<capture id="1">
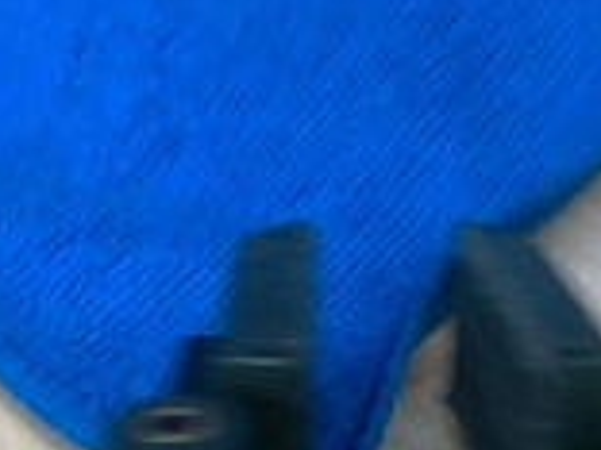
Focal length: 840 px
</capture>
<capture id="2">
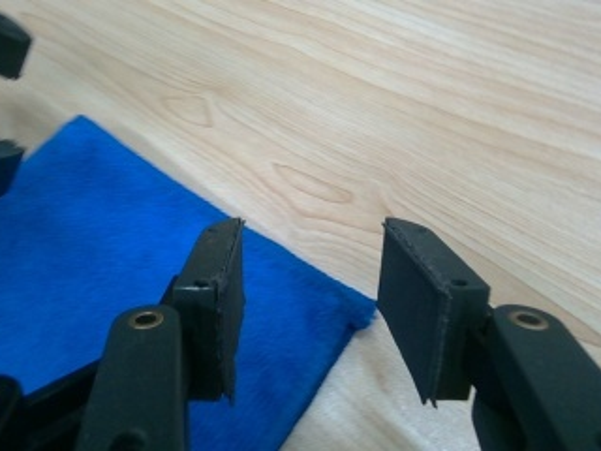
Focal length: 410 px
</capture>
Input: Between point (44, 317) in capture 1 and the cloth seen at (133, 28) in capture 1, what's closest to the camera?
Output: point (44, 317) in capture 1
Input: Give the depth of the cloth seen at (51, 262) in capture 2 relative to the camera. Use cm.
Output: ~15.0 centimeters
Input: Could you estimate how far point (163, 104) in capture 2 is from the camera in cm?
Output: ~19.3 centimeters
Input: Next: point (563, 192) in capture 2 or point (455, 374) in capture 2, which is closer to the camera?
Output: point (455, 374) in capture 2
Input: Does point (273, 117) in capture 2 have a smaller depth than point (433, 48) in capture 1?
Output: no
